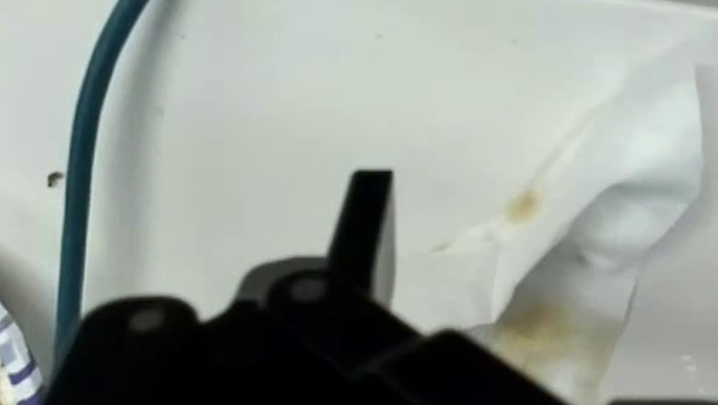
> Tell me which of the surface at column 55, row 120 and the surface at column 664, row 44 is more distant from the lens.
surface at column 55, row 120
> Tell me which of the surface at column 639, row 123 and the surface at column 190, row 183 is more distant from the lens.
surface at column 190, row 183
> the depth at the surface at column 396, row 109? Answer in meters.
0.323
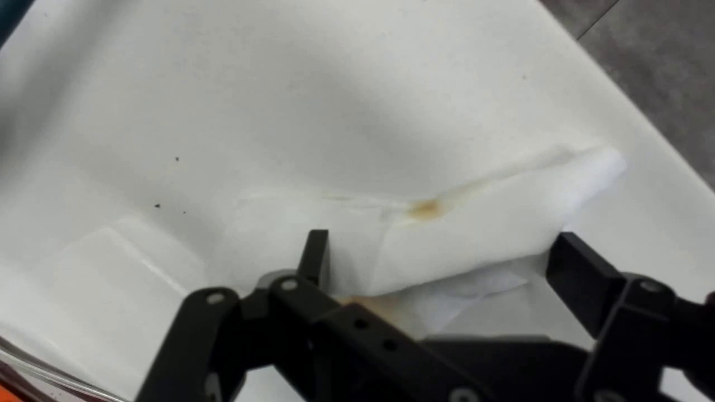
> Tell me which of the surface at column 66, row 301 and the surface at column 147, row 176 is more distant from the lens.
surface at column 66, row 301
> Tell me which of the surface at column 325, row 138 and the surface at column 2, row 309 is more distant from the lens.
surface at column 2, row 309
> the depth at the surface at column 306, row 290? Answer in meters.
0.112
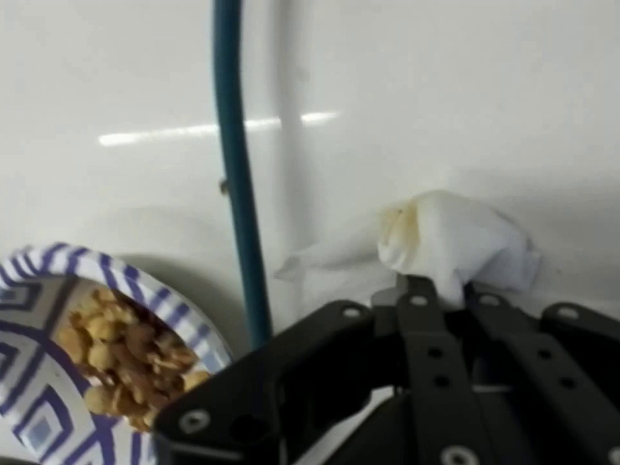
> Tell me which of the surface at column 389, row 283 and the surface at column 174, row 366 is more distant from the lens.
surface at column 174, row 366
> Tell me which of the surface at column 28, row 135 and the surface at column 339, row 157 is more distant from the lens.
surface at column 28, row 135
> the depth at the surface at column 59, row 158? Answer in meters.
0.219
